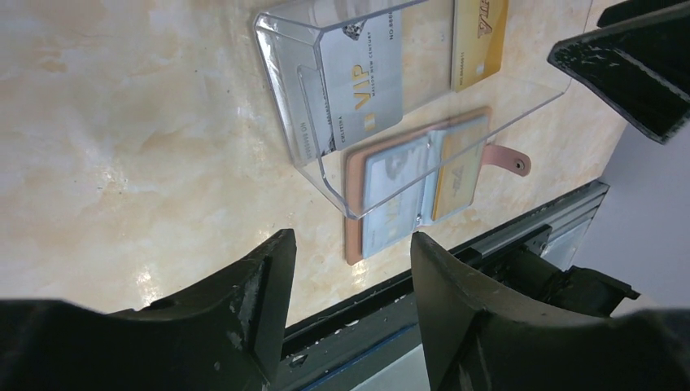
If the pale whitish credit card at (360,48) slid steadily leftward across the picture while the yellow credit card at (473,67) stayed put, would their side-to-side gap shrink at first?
no
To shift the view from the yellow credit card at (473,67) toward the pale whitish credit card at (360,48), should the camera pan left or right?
left
